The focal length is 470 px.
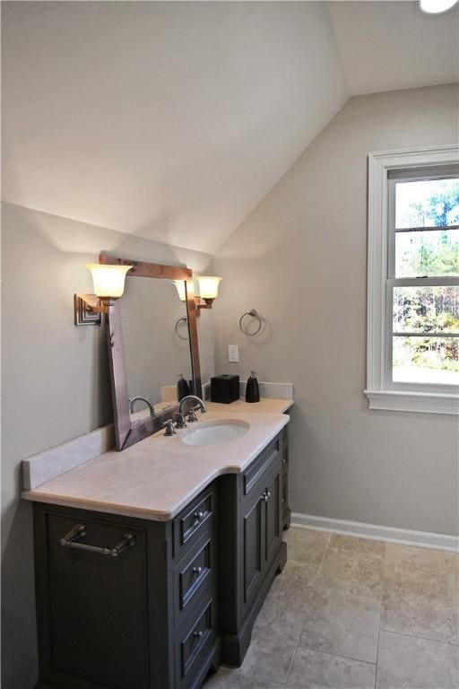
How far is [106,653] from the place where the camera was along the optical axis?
1.59 meters

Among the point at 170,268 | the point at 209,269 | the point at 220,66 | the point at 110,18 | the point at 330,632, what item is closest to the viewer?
the point at 110,18

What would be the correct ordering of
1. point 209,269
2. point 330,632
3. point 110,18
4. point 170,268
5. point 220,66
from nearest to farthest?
1. point 110,18
2. point 220,66
3. point 330,632
4. point 170,268
5. point 209,269

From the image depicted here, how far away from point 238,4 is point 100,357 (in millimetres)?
1414

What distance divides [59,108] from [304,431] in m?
2.34

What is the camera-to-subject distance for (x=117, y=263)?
2133 millimetres

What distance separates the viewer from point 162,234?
2.50 m

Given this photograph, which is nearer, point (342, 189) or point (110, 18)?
point (110, 18)

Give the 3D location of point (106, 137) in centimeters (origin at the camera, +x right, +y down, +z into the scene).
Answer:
(-43, -73, 165)

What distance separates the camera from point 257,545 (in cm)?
221

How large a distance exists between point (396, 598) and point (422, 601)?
12 cm

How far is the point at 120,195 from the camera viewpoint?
196 centimetres

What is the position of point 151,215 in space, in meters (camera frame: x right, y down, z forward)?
(-0.38, -0.62, 2.27)

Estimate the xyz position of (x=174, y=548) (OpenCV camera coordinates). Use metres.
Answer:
(-0.18, 0.68, 1.56)

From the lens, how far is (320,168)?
2936 mm

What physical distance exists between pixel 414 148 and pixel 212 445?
6.76ft

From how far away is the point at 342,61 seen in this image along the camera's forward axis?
2.45 m

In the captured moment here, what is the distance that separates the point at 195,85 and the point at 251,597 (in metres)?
2.17

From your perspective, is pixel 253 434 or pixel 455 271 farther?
pixel 455 271

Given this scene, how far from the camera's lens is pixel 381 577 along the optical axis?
2.55 m

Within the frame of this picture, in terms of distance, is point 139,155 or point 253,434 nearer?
point 139,155

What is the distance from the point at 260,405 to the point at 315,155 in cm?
160

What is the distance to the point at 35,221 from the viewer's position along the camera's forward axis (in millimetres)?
1668
